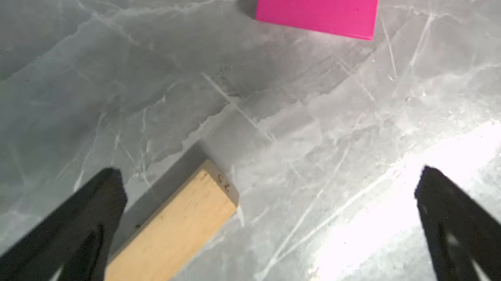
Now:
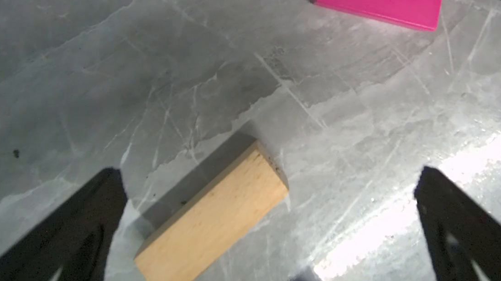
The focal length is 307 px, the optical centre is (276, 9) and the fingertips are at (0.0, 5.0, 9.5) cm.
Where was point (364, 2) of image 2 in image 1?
[303, 16]
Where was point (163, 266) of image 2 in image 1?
out of view
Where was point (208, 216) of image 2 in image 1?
[158, 238]
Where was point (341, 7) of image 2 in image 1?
[281, 22]
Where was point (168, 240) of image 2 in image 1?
[120, 265]
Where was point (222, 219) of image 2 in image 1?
[172, 240]
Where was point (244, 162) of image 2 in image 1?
[192, 183]
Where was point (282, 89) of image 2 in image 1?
[231, 106]
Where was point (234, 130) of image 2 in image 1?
[185, 151]
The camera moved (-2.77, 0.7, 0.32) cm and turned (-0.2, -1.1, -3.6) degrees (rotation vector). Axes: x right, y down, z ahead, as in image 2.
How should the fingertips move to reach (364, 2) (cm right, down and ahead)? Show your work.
Match in image 1: (303, 16)
Lens distortion: small
With the camera's turn undone = (303, 16) rotated by (0.2, 1.1, 3.6) degrees = (308, 17)
Shift in x = 308 - 364 = -56 px
Pixels from centre = 308 - 276 = 32 px
Depth = (focal length * move right - pixels from centre * move ahead) / shift = (307 * (-2.77) - 32 * 0.32) / (-56) = (-850.39 - 10.24) / (-56) = -860.63 / (-56) = 15.4 cm
Right of the camera = (x - centre x) * depth / focal length = (364 - 276) * 15.4 / 307 = 4.4 cm
Down from the camera = (y - centre y) * depth / focal length = (2 - 9) * 15.4 / 307 = -0.4 cm
Offset = (right, down, depth) - fingertips = (4.4, -0.4, 15.4) - (0.0, 5.0, 9.5) = (4.4, -5.4, 5.9) cm
If I closed now, would that point be between the fingertips? no
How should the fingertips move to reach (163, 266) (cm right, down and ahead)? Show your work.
Match in image 1: out of view, so can't triangulate
Depth by eye: about 14.3 cm
Right of the camera: about -5.3 cm
Down from the camera: about 11.2 cm
Offset = (right, down, depth) - fingertips = (-5.3, 11.2, 14.3) - (0.0, 5.0, 9.5) = (-5.3, 6.2, 4.8) cm
If I closed now, would that point be between the fingertips? no
